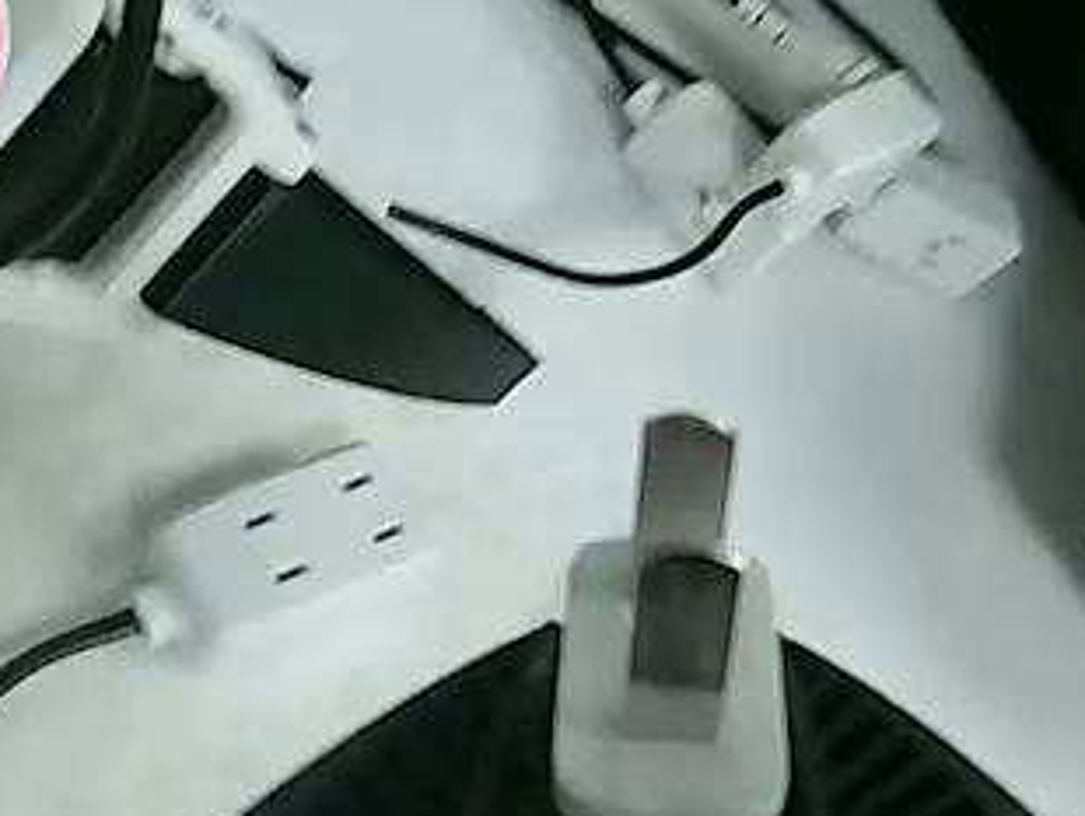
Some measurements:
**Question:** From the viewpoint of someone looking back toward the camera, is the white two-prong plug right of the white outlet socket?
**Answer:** no

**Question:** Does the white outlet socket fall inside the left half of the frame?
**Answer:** yes

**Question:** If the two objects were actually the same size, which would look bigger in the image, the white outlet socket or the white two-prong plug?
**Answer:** the white two-prong plug

